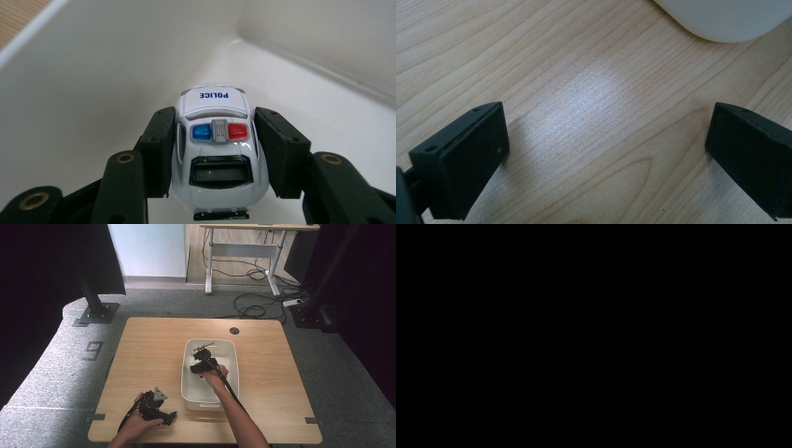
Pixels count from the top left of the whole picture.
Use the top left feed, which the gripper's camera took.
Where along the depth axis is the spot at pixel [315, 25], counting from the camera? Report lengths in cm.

12.1

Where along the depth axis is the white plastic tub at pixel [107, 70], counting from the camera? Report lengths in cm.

7.9

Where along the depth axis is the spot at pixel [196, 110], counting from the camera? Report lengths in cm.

8.2

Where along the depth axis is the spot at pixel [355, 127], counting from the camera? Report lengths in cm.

12.8

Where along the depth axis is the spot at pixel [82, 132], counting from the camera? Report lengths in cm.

8.5

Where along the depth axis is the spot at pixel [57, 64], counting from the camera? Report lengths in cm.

6.3

